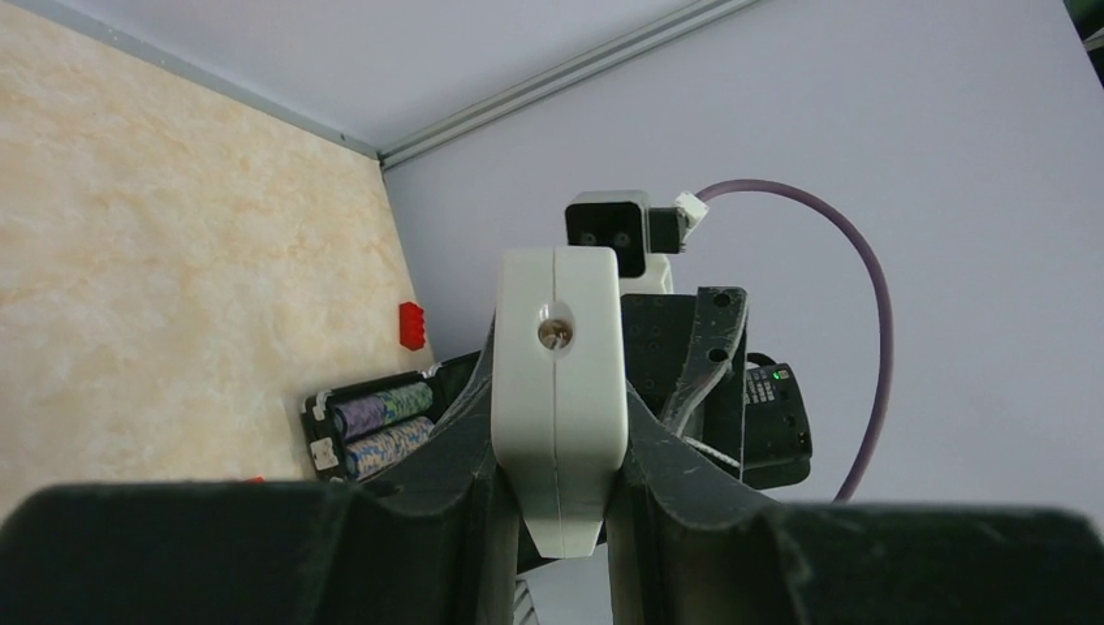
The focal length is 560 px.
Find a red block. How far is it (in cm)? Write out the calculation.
Location: (412, 315)
Opposite edges: (411, 302), (413, 350)
Size in pixels = √((413 − 411)² + (350 − 302)²) = 48 px
True size ≈ 7.0 cm
Distance = focal length × true size ÷ size in pixels = 560 × 7.0 ÷ 48 = 81.7 cm
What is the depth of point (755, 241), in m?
0.80
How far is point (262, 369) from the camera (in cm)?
54.9
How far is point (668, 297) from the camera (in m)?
0.27
